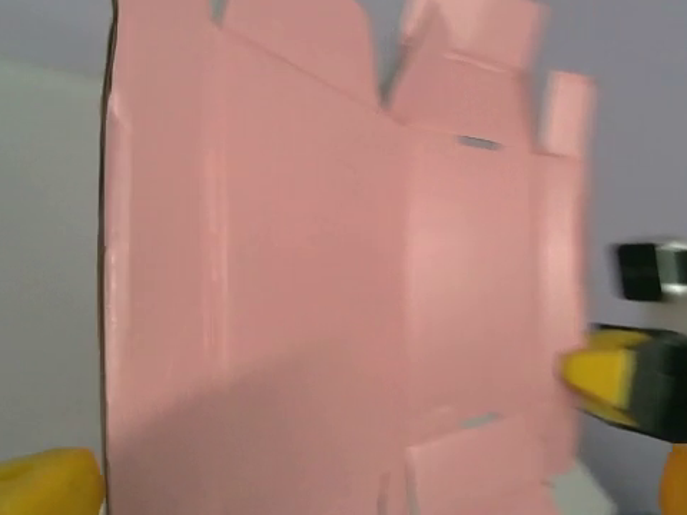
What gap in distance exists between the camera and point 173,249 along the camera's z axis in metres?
0.117

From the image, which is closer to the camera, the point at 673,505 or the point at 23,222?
the point at 673,505

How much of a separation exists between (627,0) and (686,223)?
282 mm

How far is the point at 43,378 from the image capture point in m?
0.373

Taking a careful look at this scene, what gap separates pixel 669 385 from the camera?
0.294 meters

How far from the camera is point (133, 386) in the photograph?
103mm

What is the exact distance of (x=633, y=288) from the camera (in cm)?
32.8

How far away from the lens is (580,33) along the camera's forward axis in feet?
2.340

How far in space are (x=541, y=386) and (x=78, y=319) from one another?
328mm

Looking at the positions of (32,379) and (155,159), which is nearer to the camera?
(155,159)

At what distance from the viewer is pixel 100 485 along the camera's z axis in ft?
0.313

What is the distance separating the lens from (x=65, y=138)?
1.782 ft

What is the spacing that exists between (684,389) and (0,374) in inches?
16.00

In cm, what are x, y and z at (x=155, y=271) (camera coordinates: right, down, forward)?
(-3.7, 0.3, 11.2)

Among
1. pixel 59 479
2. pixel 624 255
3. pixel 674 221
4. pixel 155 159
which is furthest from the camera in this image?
pixel 674 221

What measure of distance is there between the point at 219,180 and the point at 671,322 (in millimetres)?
297

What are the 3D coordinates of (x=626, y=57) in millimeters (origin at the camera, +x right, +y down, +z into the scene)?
(351, -247, 686)

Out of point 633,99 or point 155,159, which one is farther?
point 633,99

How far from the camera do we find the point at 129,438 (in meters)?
0.100

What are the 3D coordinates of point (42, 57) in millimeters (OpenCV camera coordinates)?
(-322, -213, 609)

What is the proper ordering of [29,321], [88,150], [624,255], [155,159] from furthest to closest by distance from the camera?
[88,150] → [29,321] → [624,255] → [155,159]

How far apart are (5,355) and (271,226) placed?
0.304 m

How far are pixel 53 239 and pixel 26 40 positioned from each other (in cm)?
26.8
